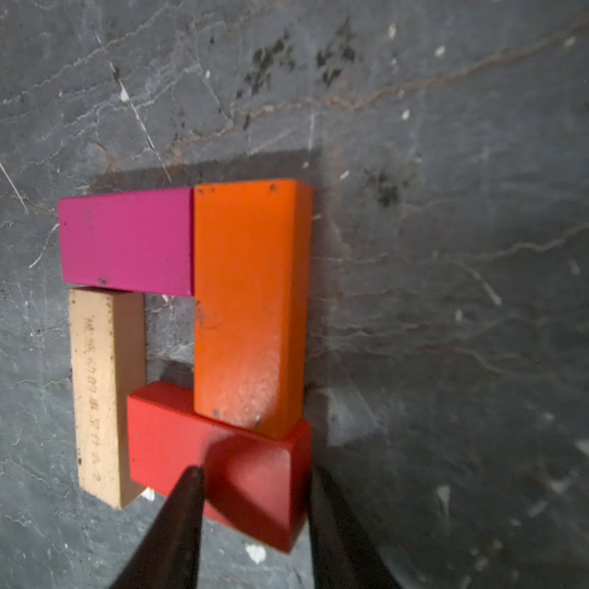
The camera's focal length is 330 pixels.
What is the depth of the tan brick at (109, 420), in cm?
11.6
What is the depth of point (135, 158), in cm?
11.6
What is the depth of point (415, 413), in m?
0.081
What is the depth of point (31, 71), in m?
0.139
